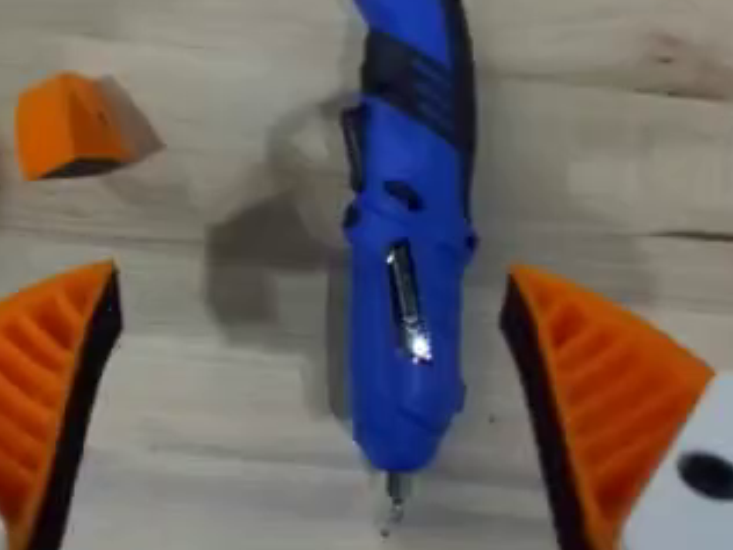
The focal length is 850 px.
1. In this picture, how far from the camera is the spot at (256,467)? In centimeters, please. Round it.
around 39 cm
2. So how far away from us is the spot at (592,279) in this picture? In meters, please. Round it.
around 0.39 m
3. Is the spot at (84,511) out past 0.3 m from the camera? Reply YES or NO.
YES
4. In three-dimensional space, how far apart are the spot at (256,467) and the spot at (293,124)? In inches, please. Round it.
around 6 in
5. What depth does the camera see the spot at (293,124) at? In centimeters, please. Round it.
around 37 cm
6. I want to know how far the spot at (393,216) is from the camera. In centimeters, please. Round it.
around 34 cm
